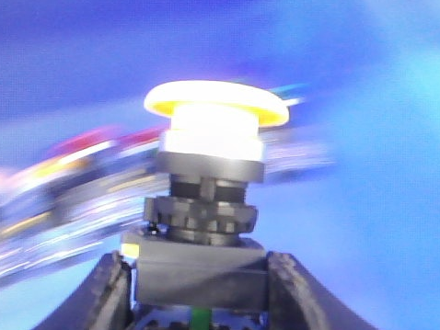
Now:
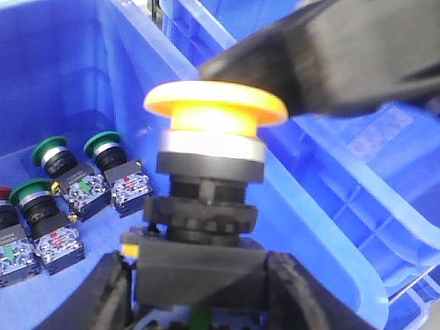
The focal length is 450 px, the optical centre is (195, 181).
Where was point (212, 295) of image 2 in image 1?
moved
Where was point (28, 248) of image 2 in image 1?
hidden
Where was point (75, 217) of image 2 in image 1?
hidden
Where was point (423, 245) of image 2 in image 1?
out of view
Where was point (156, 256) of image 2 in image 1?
moved
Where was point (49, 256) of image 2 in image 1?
hidden
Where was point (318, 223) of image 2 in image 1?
out of view
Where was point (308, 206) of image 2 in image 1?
out of view
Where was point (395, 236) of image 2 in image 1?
out of view
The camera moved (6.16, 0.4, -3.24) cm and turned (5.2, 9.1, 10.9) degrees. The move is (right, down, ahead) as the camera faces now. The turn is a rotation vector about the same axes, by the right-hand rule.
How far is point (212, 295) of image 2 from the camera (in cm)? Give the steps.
Same point in image 1: it moved, so can't triangulate
Estimated depth ≈ 10.3 cm
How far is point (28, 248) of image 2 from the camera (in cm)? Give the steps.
Same point in image 1: hidden, so can't triangulate
Estimated depth ≈ 36.6 cm
